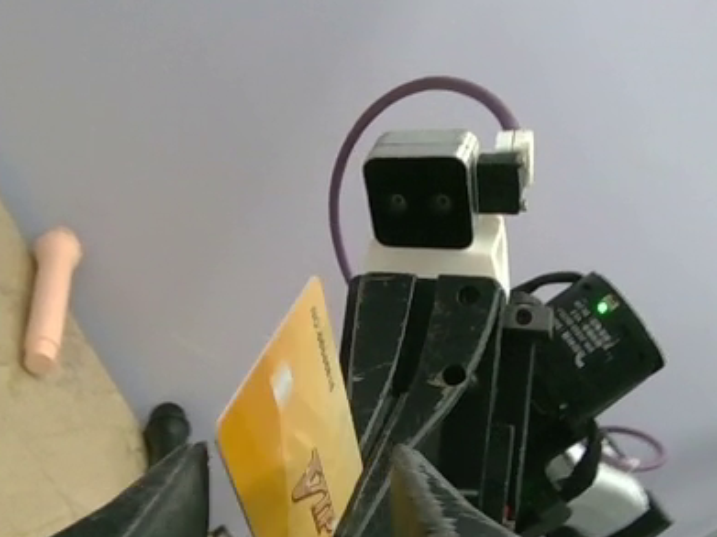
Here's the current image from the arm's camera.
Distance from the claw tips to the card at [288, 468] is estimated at 1 cm.
